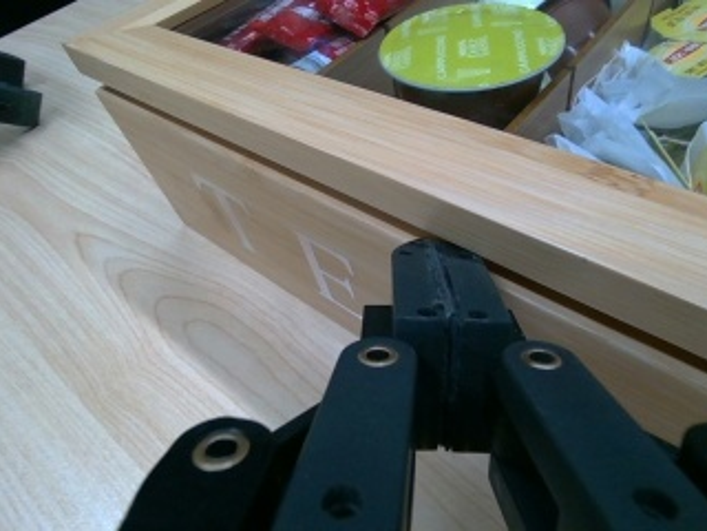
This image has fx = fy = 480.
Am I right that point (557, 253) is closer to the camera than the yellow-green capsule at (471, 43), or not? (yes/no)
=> Yes.
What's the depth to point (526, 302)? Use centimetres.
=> The depth is 8.2 cm.
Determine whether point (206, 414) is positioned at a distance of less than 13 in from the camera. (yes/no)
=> Yes.
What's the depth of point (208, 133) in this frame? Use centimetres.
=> Roughly 15.3 cm from the viewpoint.
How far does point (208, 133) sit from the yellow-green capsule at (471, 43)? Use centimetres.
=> Around 8.4 cm.
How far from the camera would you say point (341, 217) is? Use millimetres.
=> Its depth is about 123 mm.
